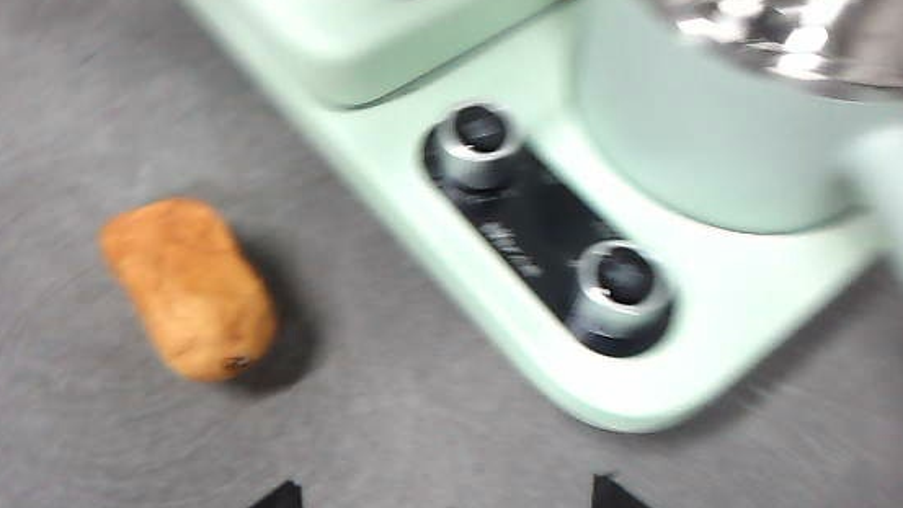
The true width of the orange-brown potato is 0.048 meters.
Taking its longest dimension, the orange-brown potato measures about 0.082 meters.
